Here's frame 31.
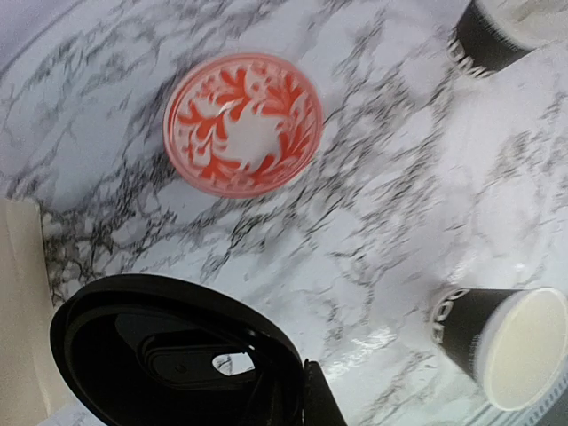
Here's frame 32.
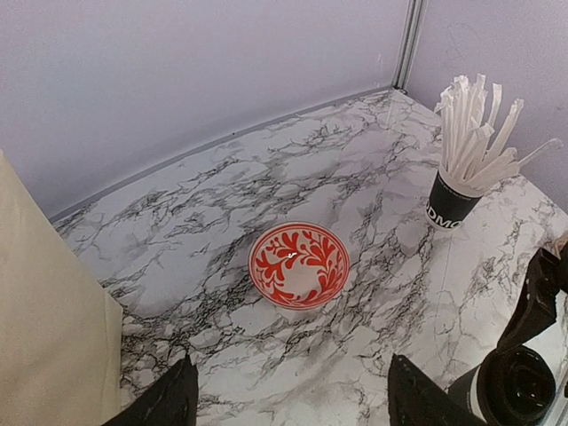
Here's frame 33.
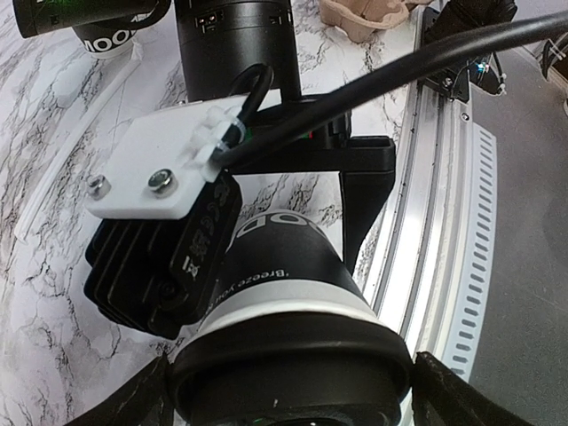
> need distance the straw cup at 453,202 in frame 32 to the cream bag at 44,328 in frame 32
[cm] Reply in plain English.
Somewhere around 48.9 cm.
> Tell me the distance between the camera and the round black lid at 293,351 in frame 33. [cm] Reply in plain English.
6.6 cm.
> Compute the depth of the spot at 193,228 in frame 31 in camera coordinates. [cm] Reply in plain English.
Somewhere near 25.0 cm.
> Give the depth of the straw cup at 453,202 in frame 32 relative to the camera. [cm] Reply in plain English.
Close to 38.4 cm.
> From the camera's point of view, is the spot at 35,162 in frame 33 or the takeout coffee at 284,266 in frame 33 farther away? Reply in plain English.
Farther: the spot at 35,162 in frame 33
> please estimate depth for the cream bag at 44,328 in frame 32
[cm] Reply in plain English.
I'd estimate 17.2 cm.
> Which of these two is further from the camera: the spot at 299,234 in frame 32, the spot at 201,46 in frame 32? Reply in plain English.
the spot at 201,46 in frame 32
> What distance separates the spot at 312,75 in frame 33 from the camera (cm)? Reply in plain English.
Close to 27.0 cm.
